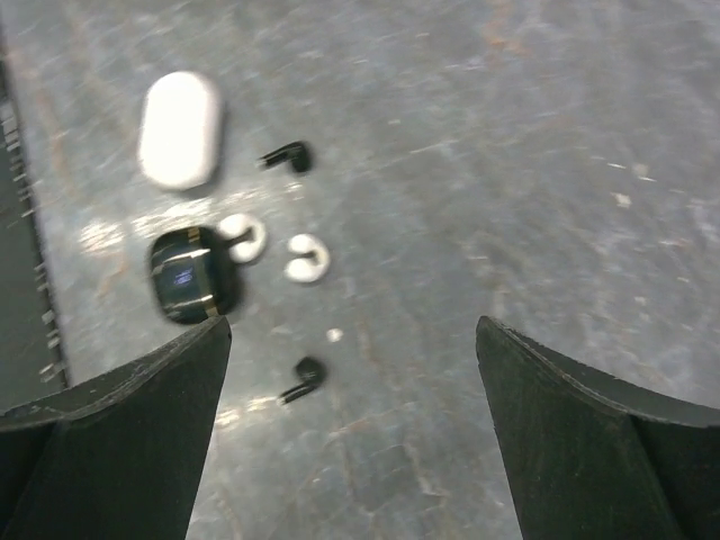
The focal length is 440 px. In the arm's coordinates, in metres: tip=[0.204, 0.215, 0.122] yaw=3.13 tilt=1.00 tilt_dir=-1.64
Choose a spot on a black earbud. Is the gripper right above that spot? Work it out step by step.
Black earbud: pixel (311, 371)
Spot straight below the gripper: (337, 331)
Error right in the picture ≈ -0.016 m
Error up in the picture ≈ -0.023 m
Picture right, in the arm's axes = (cos(yaw), sin(yaw)) = (cos(3.13), sin(3.13)) = (-1.000, 0.012)
Picture up, in the arm's axes = (-sin(yaw), cos(yaw)) = (-0.012, -1.000)
Move = error right * picture right + error up * picture up = -0.016 * (-1.000, 0.012) + (-0.023) * (-0.012, -1.000) = (0.016, 0.023) m
Target = tip + move = (0.204, 0.215) + (0.016, 0.023) = (0.220, 0.238) m
Distance to move = sqrt(0.016^2 + 0.023^2) = 0.028 m
Lined up (within 0.02 m)? 0.028 >= 0.02, so no
